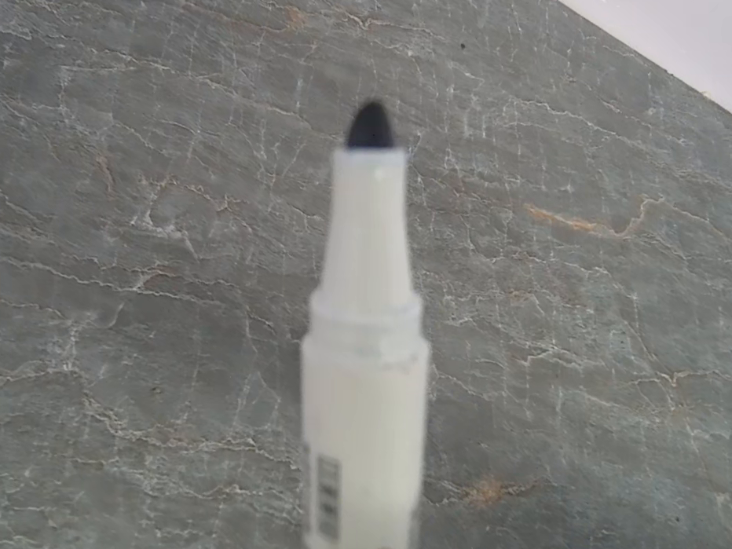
I'm trying to figure out if pixel (684, 379) or pixel (245, 462) is closer to the camera. Which? Answer: pixel (245, 462)
Does pixel (606, 546) lie beyond 680 millimeters of the camera? True or false? Answer: false
Where along the depth axis is pixel (578, 118), counting from the camera, in millimeters? Digits only. Answer: 396
Of pixel (668, 3) and pixel (538, 421), which sits deeper in the scene? Answer: pixel (668, 3)
Find the real distance, not the image one, between pixel (720, 515) and pixel (245, 462). I need it in millimeters. Digits only. Answer: 278
